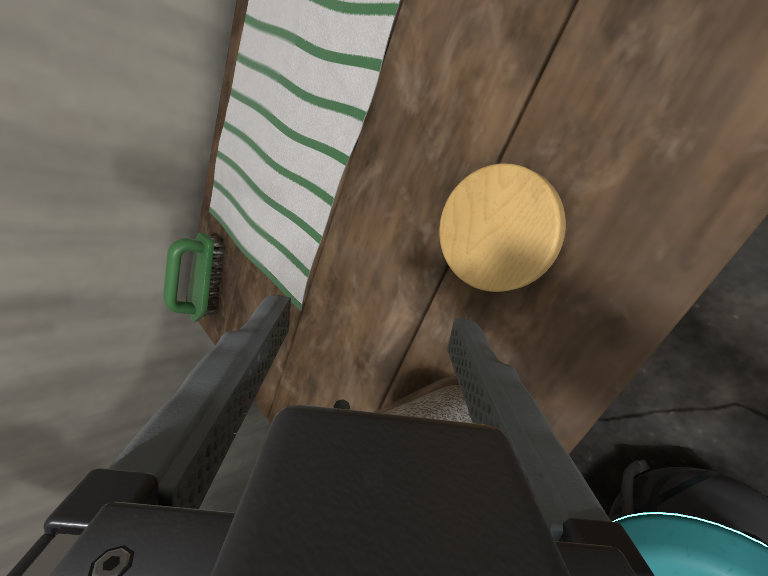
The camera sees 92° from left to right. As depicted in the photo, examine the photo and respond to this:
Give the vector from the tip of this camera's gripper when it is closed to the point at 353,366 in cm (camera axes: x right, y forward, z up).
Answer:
(-3.1, 27.7, -7.8)

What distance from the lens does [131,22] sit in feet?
1.63

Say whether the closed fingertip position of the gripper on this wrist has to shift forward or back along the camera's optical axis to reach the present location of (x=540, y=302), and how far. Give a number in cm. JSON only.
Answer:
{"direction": "forward", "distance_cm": 12.8}

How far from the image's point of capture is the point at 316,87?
447mm

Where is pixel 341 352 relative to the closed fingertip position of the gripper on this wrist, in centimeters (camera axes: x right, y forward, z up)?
(-4.7, 28.9, -6.4)

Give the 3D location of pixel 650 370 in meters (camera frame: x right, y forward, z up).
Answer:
(0.636, 0.881, -0.197)

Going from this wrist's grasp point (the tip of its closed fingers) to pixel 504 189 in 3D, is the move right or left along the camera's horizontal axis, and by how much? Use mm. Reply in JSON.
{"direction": "right", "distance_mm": 98}

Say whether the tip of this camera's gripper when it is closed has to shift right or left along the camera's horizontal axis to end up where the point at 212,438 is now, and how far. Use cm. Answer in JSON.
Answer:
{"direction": "left", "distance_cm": 3.5}

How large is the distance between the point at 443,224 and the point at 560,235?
95mm

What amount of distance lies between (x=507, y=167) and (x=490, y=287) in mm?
92

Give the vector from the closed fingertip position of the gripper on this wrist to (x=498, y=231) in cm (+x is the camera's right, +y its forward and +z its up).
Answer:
(9.5, 11.9, 6.0)

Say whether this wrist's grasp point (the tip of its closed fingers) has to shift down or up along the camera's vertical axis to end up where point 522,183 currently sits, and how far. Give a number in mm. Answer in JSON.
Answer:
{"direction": "up", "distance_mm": 93}

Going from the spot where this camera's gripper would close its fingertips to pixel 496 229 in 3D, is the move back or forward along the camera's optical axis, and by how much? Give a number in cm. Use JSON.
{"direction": "forward", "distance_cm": 12.0}

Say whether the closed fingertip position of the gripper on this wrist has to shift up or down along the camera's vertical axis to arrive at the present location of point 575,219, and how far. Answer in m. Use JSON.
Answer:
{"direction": "up", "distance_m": 0.067}

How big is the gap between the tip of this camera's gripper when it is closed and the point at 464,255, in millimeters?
164

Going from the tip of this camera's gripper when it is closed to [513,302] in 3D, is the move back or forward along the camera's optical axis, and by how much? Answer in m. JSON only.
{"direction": "forward", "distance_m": 0.142}

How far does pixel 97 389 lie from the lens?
29.49 inches

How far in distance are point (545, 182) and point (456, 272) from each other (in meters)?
0.10

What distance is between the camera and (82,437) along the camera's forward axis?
78.5cm

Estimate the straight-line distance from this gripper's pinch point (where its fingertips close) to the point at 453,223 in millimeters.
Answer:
173
